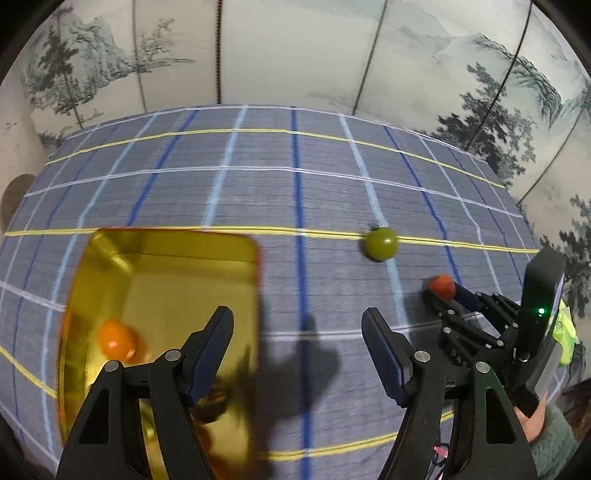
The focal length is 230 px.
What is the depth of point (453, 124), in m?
0.61
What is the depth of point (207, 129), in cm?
34.2
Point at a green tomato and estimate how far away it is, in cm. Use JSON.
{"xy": [380, 240], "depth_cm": 21.9}
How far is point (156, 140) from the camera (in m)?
0.32
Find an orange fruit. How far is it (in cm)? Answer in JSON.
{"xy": [442, 285], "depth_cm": 20.2}
